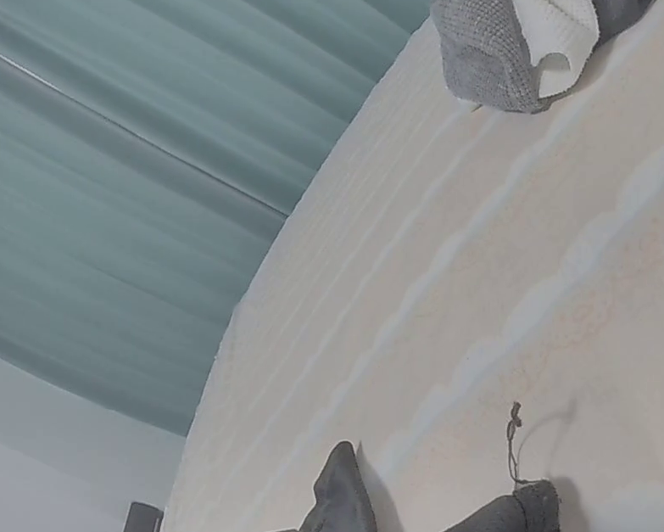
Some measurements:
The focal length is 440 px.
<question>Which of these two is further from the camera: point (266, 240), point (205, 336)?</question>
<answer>point (205, 336)</answer>
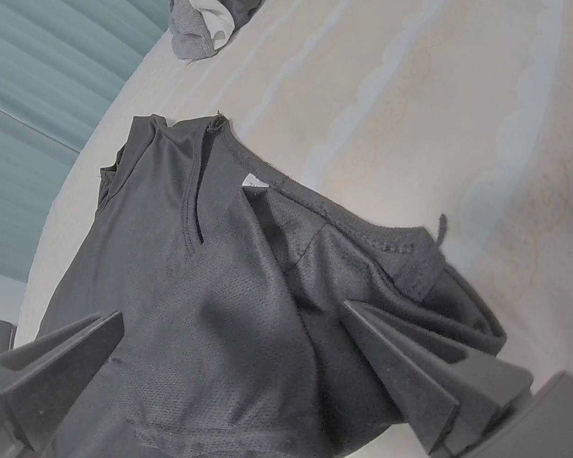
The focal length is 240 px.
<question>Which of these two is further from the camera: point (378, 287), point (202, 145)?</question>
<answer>point (202, 145)</answer>
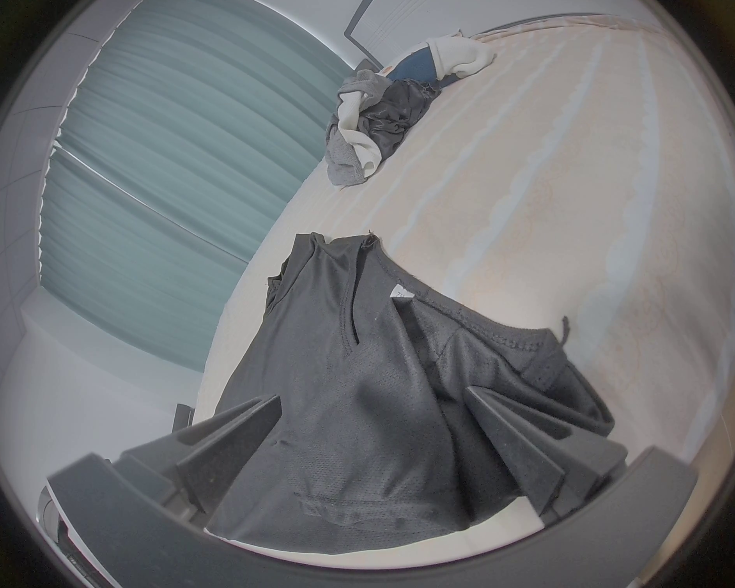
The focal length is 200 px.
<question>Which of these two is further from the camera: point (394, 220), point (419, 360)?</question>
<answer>point (394, 220)</answer>
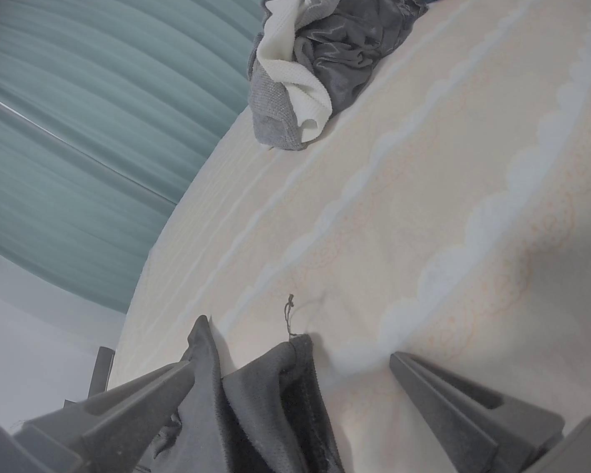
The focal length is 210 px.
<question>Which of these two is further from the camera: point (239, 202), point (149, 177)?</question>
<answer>point (149, 177)</answer>
